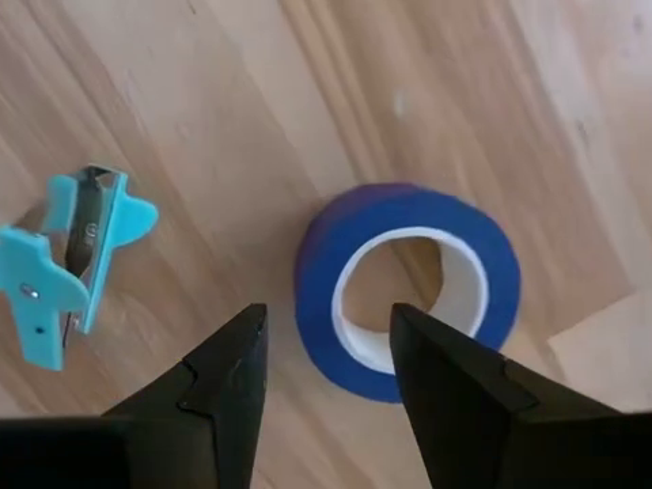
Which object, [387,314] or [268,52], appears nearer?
[268,52]

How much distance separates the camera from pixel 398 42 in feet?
0.427

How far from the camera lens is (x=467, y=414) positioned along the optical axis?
70 millimetres

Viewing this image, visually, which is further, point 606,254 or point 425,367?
point 606,254

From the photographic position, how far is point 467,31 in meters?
0.132

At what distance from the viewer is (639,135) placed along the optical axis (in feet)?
0.480

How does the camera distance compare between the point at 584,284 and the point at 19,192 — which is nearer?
the point at 19,192

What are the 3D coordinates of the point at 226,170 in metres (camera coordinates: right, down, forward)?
(-0.030, -0.022, 0.131)

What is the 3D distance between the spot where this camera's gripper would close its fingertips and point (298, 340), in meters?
0.041

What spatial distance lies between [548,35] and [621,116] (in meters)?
0.035

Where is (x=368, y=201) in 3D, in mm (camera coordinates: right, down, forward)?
(11, -11, 119)

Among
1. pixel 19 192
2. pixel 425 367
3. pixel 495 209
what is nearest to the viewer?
pixel 425 367

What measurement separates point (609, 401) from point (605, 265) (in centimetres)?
5.3

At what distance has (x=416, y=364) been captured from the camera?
0.090 m

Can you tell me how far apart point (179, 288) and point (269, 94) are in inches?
2.59

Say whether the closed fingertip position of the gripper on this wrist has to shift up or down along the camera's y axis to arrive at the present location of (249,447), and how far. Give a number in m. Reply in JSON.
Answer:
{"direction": "down", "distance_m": 0.020}

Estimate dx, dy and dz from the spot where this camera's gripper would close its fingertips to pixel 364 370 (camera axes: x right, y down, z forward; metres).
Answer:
(0.008, 0.016, 0.015)

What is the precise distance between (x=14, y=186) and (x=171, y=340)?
0.066 metres

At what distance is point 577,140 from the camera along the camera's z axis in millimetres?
144

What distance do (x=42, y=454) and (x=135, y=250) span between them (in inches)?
4.17

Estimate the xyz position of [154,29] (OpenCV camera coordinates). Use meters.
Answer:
(-0.048, -0.060, 0.120)

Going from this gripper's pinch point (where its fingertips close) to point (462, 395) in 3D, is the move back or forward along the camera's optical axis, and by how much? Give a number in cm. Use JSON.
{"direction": "back", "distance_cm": 3.8}

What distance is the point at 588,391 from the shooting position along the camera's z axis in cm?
16.6

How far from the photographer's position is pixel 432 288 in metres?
0.149

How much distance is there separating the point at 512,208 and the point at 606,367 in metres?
0.072

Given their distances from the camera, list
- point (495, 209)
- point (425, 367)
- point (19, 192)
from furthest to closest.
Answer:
point (495, 209) > point (19, 192) > point (425, 367)

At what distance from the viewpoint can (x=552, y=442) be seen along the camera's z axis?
5.2 cm
